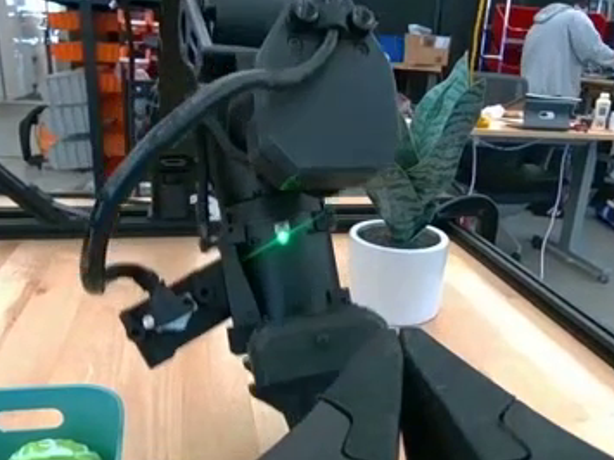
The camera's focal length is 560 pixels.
**Which is farther out, the point at (599,120) or the point at (179,76)? Reply in plain English.**
Between the point at (599,120) and the point at (179,76), the greater distance from the camera belongs to the point at (599,120).

**What distance separates the point at (116,11) from the camera? Reply in plain English.**
The depth at the point at (116,11) is 2.28 m.

**depth check: the point at (543,135) vs the point at (607,241), which is farther
Reply in plain English.**
Comparing the point at (607,241) and the point at (543,135), the more distant object is the point at (607,241).

**Say the depth of the point at (210,438). Reply in plain English.**
The camera is separated from the point at (210,438) by 0.35 m.

**depth from camera for the point at (402,217)
Reply in plain English.**
The distance between the lens and the point at (402,217) is 0.49 m.

**How far would I have to move to get from the point at (116,11) to the point at (543,135) in a straight line? Reply in plain English.**
The Euclidean distance from the point at (116,11) to the point at (543,135) measures 1.79 m.

**Quick check: how far is the point at (607,241) from the point at (599,120)? Reply in plain English.**
Between the point at (607,241) and the point at (599,120), the distance is 1.01 m.

